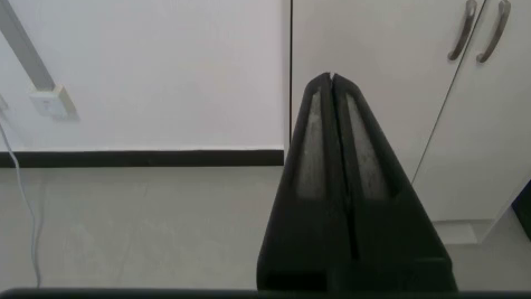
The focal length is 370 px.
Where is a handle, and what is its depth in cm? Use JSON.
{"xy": [505, 7], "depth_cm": 42.9}
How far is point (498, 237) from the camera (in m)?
0.923
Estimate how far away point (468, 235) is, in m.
0.910
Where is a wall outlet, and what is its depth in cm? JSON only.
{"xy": [53, 103], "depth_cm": 82.6}
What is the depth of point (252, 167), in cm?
102.0
